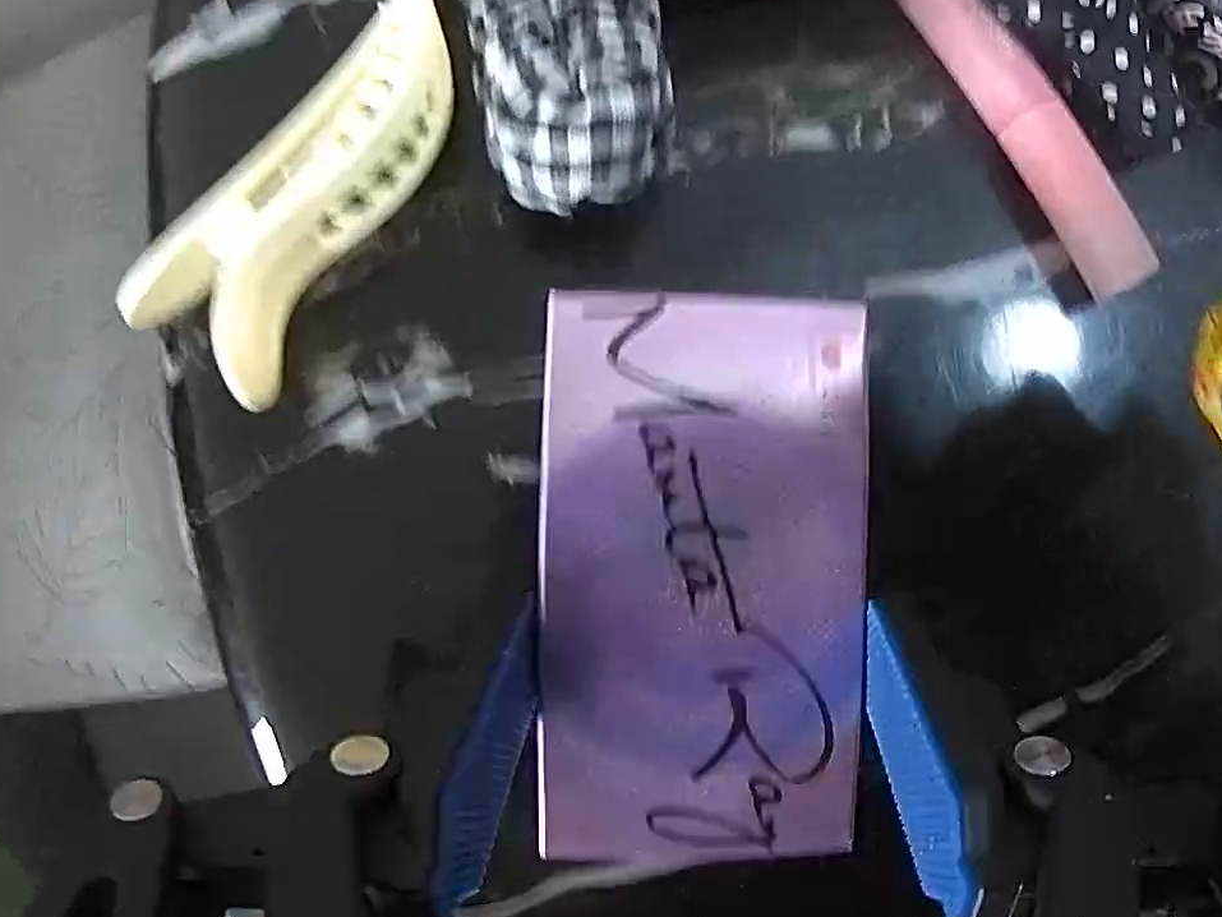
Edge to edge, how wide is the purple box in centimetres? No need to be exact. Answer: 5 centimeters.
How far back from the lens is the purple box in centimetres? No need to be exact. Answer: 12 centimeters.
